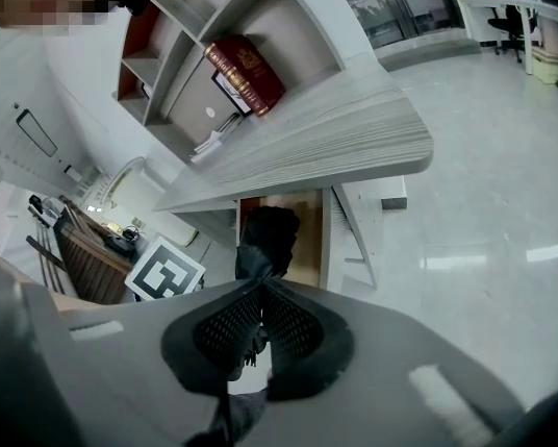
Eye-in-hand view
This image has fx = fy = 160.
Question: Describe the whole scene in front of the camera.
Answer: A tilted wide-angle view shows a room with a shiny pale floor and a light wood-grain desk with shelves above it. A thick dark red book with gold decoration stands on the desk, and a dark object is near the gripper in front of an open space below the desktop. On the left are a black and white square marker and a brown slatted object, and an office chair is in the far upper right.

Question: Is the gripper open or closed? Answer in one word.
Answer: Closed

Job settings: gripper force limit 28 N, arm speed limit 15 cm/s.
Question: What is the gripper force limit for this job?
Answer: 28 N

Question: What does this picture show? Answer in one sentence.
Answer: A black gripper with textured fingers is in front of a light wood-grain desk that has a dark red book on it, in a room with a pale, shiny floor.

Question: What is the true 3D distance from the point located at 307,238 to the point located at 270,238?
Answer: Approximately 64 mm.

